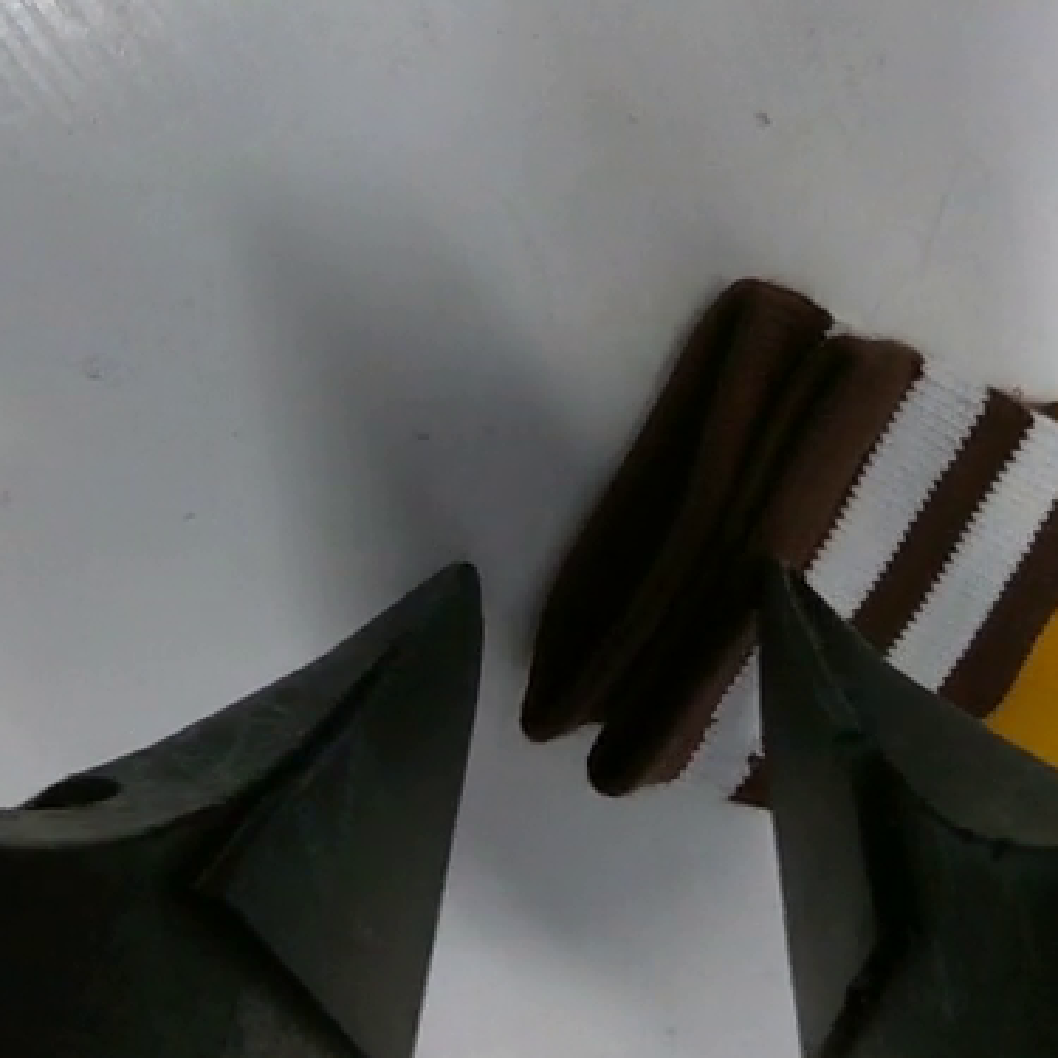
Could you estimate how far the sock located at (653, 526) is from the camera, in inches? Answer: About 6.0 inches
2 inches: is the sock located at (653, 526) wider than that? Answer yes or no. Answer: No
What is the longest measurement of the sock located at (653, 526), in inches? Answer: About 2.8 inches
